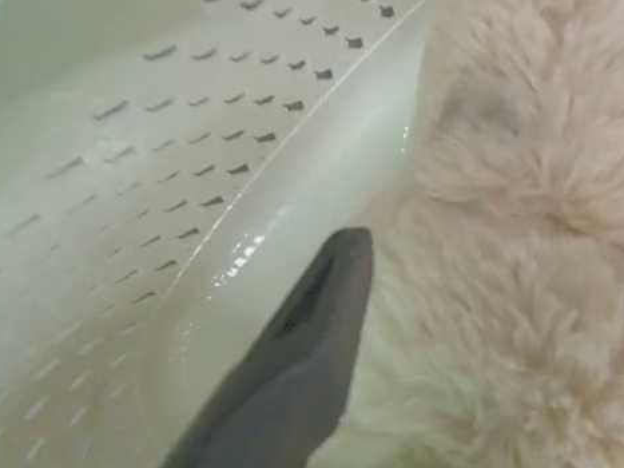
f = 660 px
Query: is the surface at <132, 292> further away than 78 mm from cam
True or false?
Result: true
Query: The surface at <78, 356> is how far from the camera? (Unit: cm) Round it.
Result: Maybe 19 cm.
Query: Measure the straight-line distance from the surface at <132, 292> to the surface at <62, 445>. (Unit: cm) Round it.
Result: Looks like 5 cm.
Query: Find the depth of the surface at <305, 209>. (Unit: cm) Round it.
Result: Its depth is about 21 cm.
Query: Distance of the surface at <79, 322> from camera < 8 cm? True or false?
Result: false
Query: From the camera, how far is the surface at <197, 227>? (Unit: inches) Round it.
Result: Roughly 8 in from the viewpoint.
